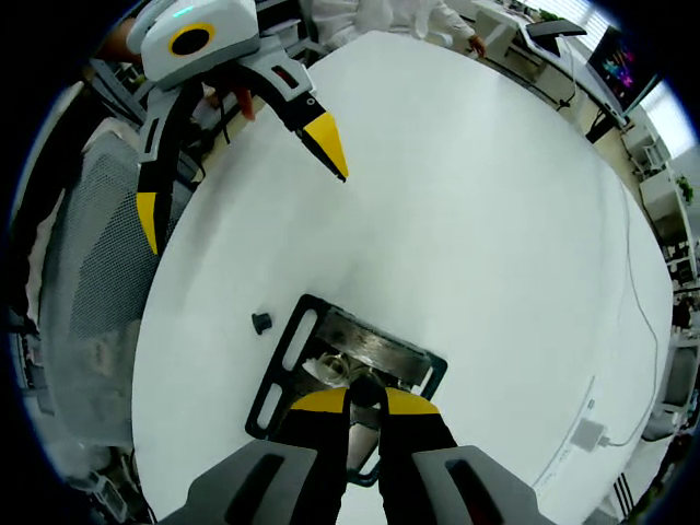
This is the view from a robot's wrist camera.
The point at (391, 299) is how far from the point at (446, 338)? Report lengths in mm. 59
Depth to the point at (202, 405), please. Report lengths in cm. 17.1
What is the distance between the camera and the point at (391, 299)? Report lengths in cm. 18.8
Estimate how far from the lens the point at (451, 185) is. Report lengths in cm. 20.5
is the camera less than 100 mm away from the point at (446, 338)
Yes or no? No
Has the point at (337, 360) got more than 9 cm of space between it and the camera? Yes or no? Yes
